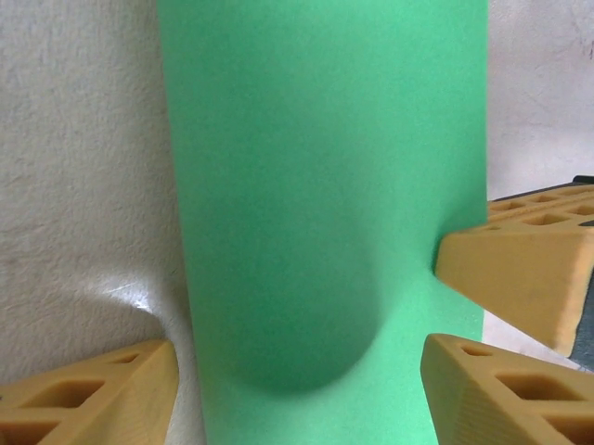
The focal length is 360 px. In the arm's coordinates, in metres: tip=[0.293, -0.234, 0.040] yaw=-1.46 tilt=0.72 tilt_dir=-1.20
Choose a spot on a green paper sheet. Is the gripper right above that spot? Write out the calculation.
Green paper sheet: pixel (327, 118)
Going straight down, the gripper lands at: (296, 352)
Error right in the image ~ 0.011 m
Error up in the image ~ 0.058 m
Image right, in the arm's axes = (cos(yaw), sin(yaw)) = (cos(-1.46), sin(-1.46)) = (0.111, -0.994)
Image up, in the arm's axes = (-sin(yaw), cos(yaw)) = (0.994, 0.111)
Move = error right * image right + error up * image up = 0.011 * (0.111, -0.994) + 0.058 * (0.994, 0.111) = (0.059, -0.004) m
Target = tip + move = (0.293, -0.234) + (0.059, -0.004) = (0.352, -0.238) m
Distance to move = sqrt(0.059**2 + (-0.004)**2) = 0.059 m
Lined up (within 0.02 m)? 0.059 >= 0.02, so no
